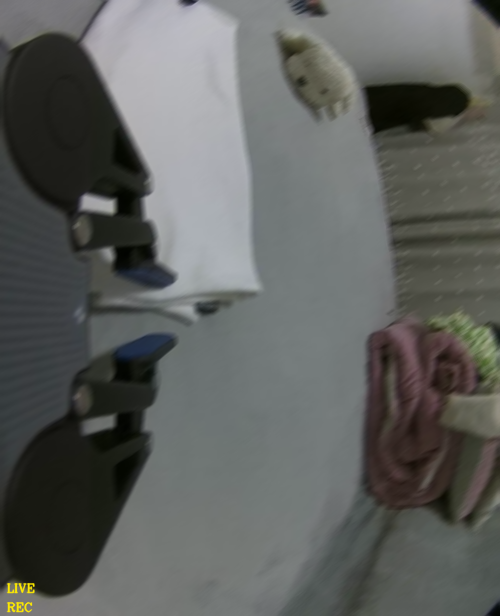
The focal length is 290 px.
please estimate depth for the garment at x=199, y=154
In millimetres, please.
196
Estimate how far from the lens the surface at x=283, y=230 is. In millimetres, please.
323
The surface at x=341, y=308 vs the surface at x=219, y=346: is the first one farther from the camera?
yes
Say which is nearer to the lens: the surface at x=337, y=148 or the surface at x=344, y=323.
surface at x=344, y=323
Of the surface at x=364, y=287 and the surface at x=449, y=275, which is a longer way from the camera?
surface at x=449, y=275
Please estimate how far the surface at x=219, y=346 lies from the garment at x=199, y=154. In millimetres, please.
152
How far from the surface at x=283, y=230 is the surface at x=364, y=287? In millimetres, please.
400
